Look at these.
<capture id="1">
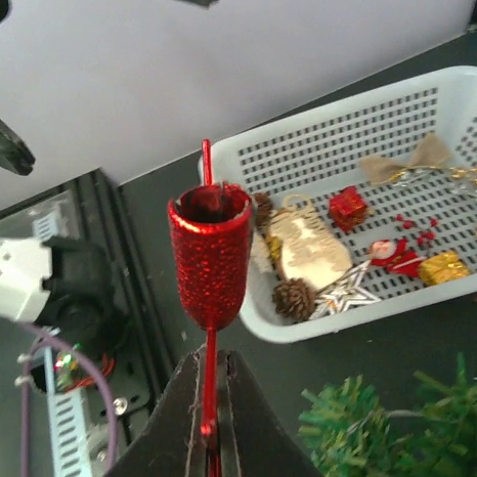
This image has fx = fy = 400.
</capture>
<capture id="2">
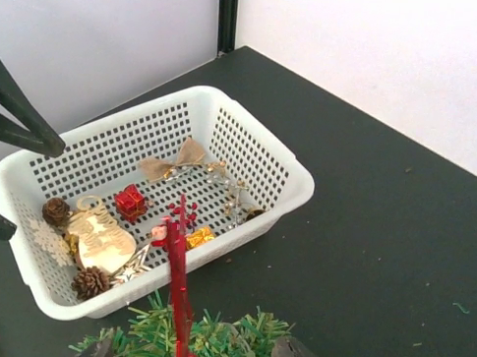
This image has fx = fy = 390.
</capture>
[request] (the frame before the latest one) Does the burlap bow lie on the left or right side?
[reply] right
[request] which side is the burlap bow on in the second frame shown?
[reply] left
